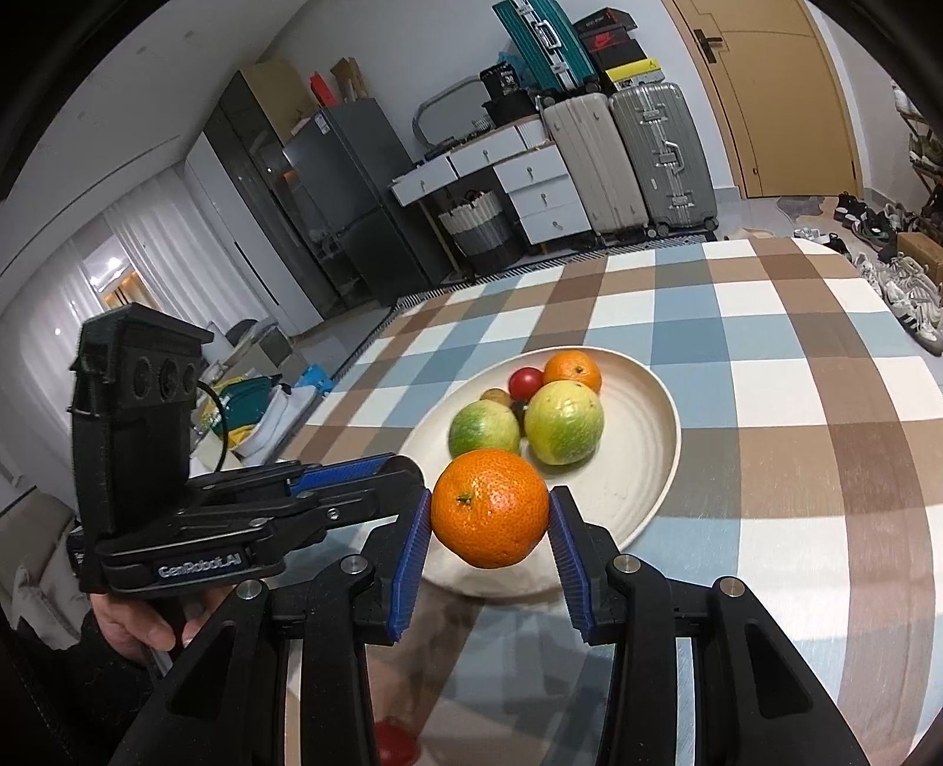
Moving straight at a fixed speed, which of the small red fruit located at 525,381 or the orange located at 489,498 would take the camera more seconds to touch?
The small red fruit
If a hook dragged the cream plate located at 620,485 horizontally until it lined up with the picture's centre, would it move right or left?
Left
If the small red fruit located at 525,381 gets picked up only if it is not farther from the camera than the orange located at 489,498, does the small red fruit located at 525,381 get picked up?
No
